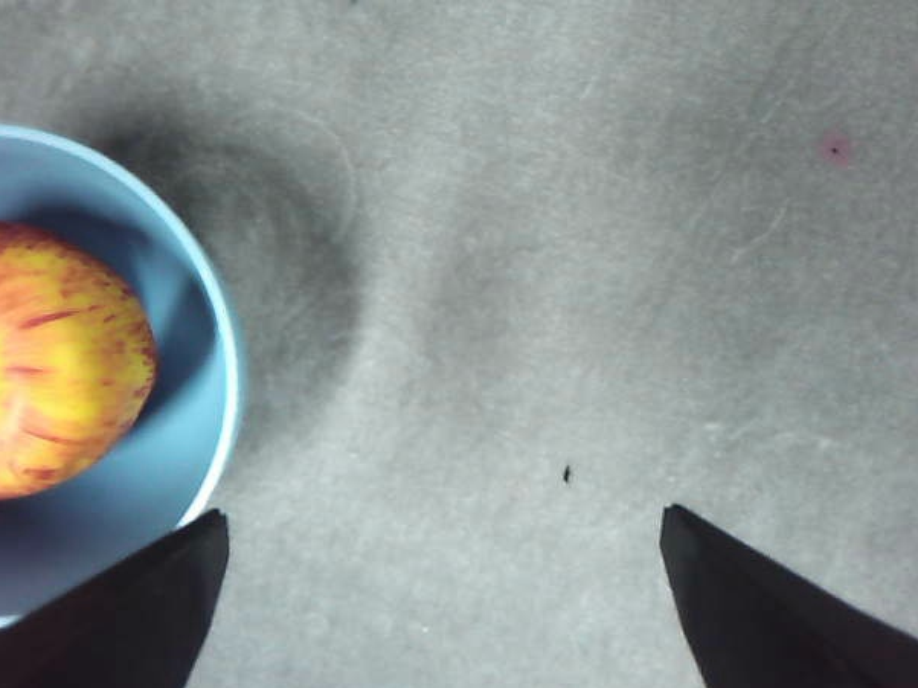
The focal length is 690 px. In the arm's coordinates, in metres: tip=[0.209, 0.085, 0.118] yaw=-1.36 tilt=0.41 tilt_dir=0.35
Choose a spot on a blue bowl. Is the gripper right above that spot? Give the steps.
Blue bowl: at (17, 552)
Going straight down, the gripper lands at: (463, 466)
Error right in the picture ≈ -0.119 m
Error up in the picture ≈ -0.021 m
Picture right, in the arm's axes = (cos(yaw), sin(yaw)) = (cos(-1.36), sin(-1.36)) = (0.209, -0.978)
Picture up, in the arm's axes = (-sin(yaw), cos(yaw)) = (0.978, 0.209)
Move = error right × picture right + error up × picture up = -0.119 × (0.209, -0.978) + (-0.021) × (0.978, 0.209) = (-0.045, 0.112) m
Goal = tip + move = (0.209, 0.085) + (-0.045, 0.112) = (0.164, 0.197) m
Distance to move = √((-0.045)² + 0.112²) = 0.121 m
Lined up (within 0.02 m)? 0.121 ≥ 0.02, so no
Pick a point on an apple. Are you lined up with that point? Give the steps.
Apple: at (52, 344)
Going straight down, the gripper lands at: (463, 466)
Error right in the picture ≈ -0.093 m
Error up in the picture ≈ 0.034 m
Picture right, in the arm's axes = (cos(yaw), sin(yaw)) = (cos(-1.36), sin(-1.36)) = (0.209, -0.978)
Picture up, in the arm's axes = (-sin(yaw), cos(yaw)) = (0.978, 0.209)
Move = error right × picture right + error up × picture up = -0.093 × (0.209, -0.978) + 0.034 × (0.978, 0.209) = (0.014, 0.098) m
Goal = tip + move = (0.209, 0.085) + (0.014, 0.098) = (0.223, 0.183) m
Distance to move = √(0.014² + 0.098²) = 0.099 m
Lined up (within 0.02 m)? 0.099 ≥ 0.02, so no
